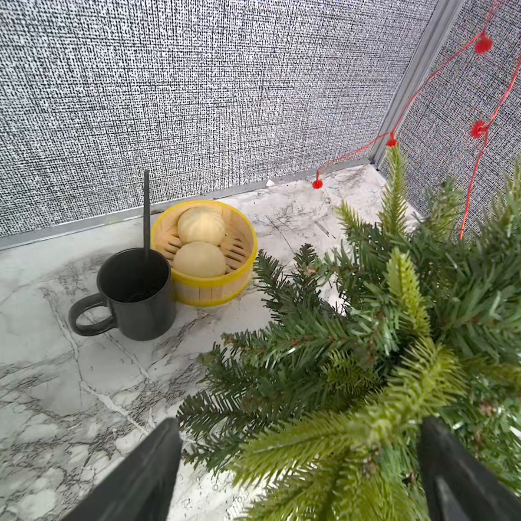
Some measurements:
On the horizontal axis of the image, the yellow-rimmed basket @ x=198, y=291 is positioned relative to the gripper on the left.
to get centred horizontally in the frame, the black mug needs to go right.
